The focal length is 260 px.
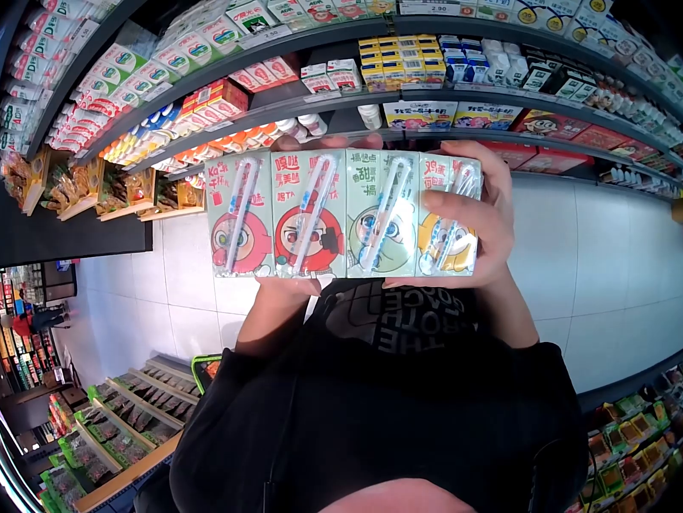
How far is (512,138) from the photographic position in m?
0.757

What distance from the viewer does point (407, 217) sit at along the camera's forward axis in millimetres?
173

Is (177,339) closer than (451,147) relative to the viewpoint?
No

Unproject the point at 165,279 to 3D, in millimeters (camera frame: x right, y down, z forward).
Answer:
(-1330, 169, 1667)

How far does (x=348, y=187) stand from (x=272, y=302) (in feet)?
0.632

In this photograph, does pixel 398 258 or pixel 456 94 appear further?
pixel 456 94

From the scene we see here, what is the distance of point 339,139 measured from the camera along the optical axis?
16.8 cm

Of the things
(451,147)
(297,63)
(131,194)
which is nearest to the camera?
(451,147)

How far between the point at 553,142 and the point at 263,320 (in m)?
1.128

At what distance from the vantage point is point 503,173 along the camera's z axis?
0.167m

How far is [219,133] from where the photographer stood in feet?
2.457

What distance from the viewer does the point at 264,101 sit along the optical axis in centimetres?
64.5

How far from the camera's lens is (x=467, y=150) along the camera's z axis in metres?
0.165

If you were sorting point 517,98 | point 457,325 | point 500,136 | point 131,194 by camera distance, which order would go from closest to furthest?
point 457,325, point 517,98, point 500,136, point 131,194

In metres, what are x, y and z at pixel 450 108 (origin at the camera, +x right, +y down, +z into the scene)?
(0.326, -0.437, 0.640)

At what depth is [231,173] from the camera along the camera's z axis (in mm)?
163

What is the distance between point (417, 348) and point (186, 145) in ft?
3.244

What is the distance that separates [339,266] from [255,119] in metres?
0.719

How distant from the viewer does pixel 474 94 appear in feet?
1.768

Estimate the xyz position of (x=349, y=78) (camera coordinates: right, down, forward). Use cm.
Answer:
(2.2, -42.6, 52.3)

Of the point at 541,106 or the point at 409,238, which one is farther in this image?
the point at 541,106

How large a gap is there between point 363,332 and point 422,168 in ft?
0.532

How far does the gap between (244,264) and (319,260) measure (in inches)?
2.12
